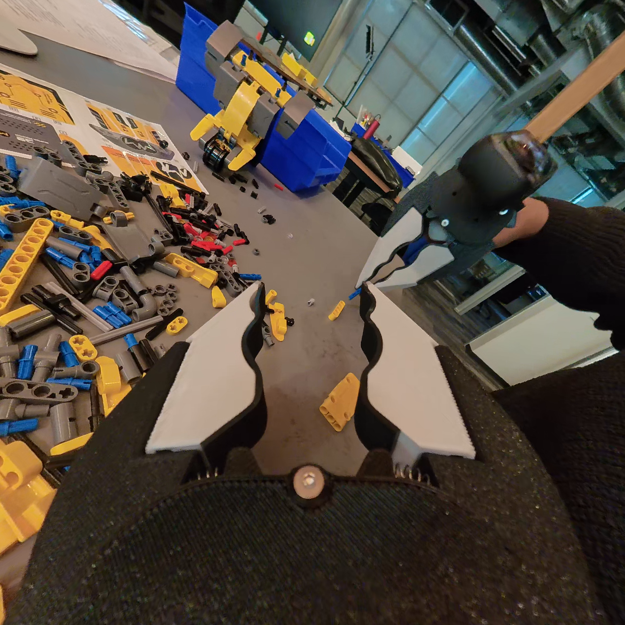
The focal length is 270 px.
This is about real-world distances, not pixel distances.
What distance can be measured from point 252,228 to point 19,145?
18.7 centimetres

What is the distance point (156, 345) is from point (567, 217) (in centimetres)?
39.3

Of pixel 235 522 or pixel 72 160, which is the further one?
pixel 72 160

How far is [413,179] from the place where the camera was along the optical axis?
2.246m

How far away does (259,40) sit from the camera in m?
4.780

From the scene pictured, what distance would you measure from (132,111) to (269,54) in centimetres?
373.3

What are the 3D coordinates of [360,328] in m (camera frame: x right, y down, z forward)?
(0.059, 0.021, 0.324)

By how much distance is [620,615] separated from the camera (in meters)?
0.121

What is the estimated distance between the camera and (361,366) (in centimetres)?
27.5

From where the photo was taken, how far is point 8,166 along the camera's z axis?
170mm

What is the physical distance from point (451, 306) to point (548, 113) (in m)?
2.368

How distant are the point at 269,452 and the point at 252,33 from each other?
22.630 ft

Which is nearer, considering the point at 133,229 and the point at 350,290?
the point at 133,229

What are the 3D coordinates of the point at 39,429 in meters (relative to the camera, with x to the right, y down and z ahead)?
(-0.112, 0.049, 0.110)

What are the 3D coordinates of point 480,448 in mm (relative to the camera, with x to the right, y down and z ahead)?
(39, 32, 62)

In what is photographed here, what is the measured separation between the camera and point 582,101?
77.10 inches

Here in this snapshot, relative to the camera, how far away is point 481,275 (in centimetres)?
485.0

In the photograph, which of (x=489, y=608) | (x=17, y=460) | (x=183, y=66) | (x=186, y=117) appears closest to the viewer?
(x=489, y=608)

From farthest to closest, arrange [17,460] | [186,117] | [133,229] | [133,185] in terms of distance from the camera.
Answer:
[186,117] → [133,185] → [133,229] → [17,460]

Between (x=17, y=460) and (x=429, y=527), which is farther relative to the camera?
(x=17, y=460)

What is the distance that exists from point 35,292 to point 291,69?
4.513 metres

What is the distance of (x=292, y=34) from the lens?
440.7 centimetres

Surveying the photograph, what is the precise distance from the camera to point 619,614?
0.398ft
